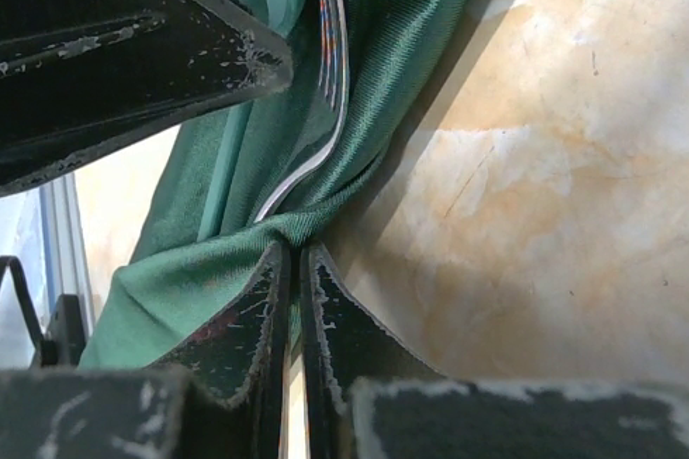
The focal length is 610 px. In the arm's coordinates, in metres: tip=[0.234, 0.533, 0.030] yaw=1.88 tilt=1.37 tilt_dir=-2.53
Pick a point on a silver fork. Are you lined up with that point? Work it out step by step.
Silver fork: at (333, 27)
Going straight down, the gripper lands at: (343, 261)
Offset right in the image ≈ 0.024 m
Offset up in the image ≈ 0.049 m
Image right, in the arm's axes = (cos(yaw), sin(yaw)) = (cos(1.88), sin(1.88)) = (-0.304, 0.953)
Image up, in the arm's axes = (-sin(yaw), cos(yaw)) = (-0.953, -0.304)
Move = offset right * image right + offset up * image up = 0.024 * (-0.304, 0.953) + 0.049 * (-0.953, -0.304) = (-0.054, 0.008) m
Target = tip + move = (0.234, 0.533) + (-0.054, 0.008) = (0.180, 0.541) m
Length of the move = sqrt((-0.054)^2 + 0.008^2) = 0.055 m
Lined up (within 0.02 m)? 0.055 >= 0.02, so no
